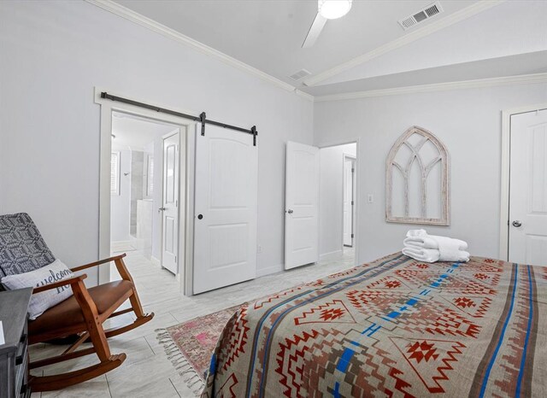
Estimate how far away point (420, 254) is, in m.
1.920
